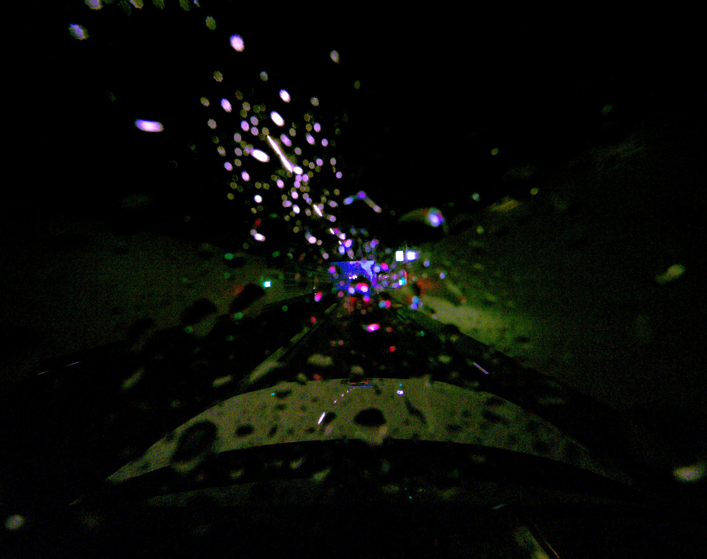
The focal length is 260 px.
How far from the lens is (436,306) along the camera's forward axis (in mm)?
9615

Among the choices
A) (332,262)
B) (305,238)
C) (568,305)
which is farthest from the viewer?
(332,262)

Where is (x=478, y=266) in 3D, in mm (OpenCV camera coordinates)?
(2790, -255, 6163)

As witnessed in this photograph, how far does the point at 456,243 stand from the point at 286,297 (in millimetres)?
16705

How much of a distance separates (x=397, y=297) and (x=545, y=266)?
50.7 ft

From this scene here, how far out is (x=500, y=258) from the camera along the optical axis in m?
5.18

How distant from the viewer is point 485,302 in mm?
5916

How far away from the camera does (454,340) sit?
20.5ft

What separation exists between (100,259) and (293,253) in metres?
17.7

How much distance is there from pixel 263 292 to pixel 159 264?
840 centimetres

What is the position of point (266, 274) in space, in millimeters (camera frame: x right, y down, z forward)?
(-5990, -189, 17302)

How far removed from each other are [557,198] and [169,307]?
10.4 metres

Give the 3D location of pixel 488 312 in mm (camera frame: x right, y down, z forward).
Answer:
(2838, 736, 5765)

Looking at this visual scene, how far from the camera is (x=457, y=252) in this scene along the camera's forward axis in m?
7.37

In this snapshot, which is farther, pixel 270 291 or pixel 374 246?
pixel 374 246

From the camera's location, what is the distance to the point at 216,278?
1139 cm

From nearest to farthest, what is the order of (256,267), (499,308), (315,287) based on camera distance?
(499,308), (256,267), (315,287)

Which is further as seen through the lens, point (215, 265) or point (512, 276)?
point (215, 265)

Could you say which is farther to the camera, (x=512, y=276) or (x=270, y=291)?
(x=270, y=291)

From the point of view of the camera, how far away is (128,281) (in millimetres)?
7180

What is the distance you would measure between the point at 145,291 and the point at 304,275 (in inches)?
788

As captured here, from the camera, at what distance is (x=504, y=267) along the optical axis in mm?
5039

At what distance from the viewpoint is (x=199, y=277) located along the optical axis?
10255 millimetres
